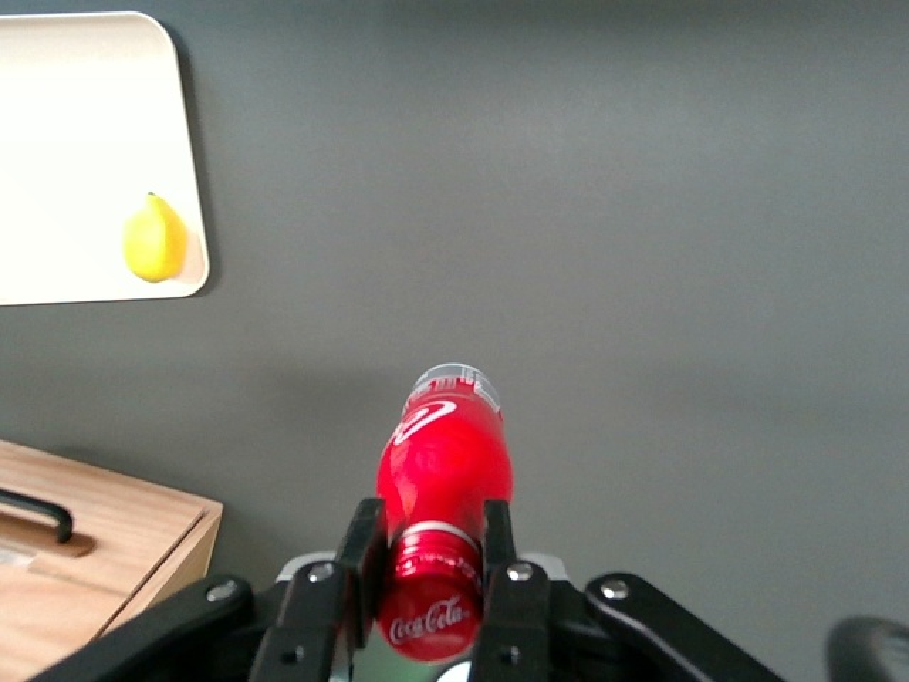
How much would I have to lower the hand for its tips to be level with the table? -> The tips are 43.4 centimeters up.
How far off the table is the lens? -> It's 57.0 centimeters up.
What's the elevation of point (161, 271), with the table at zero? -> Its height is 3.7 centimeters.
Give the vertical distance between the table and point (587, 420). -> It's 0.0 centimeters up.
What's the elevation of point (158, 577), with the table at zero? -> It's 12.2 centimeters up.
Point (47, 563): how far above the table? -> It's 13.9 centimeters up.
